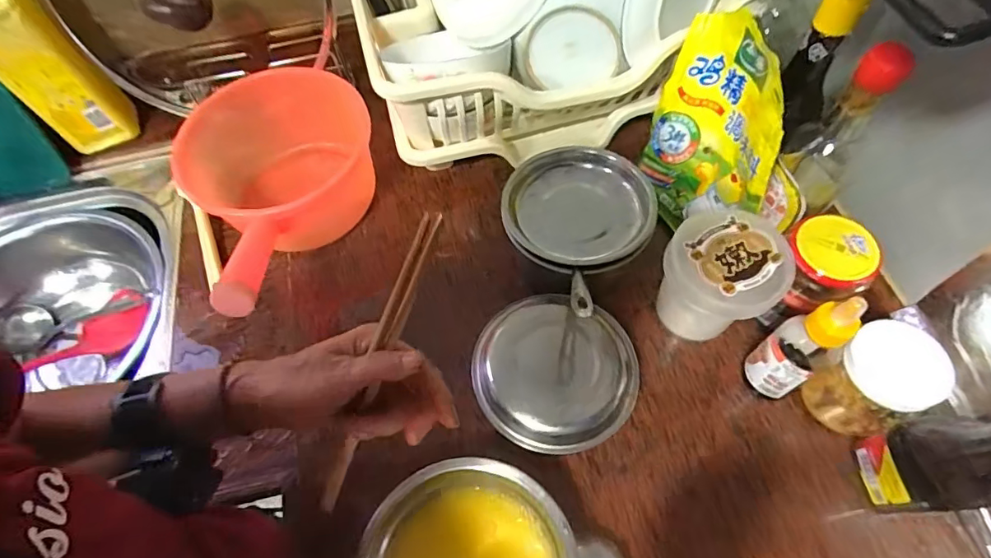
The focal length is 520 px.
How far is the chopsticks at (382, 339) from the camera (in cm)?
32.8
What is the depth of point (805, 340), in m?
0.43
